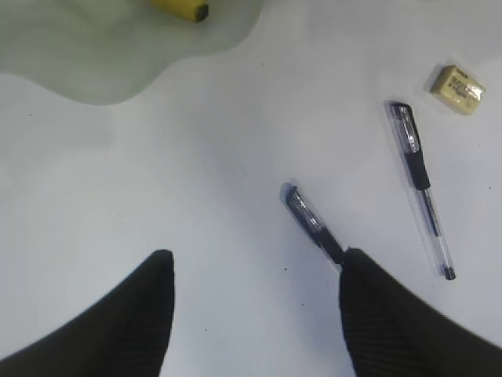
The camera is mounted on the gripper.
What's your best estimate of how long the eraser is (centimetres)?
3.6
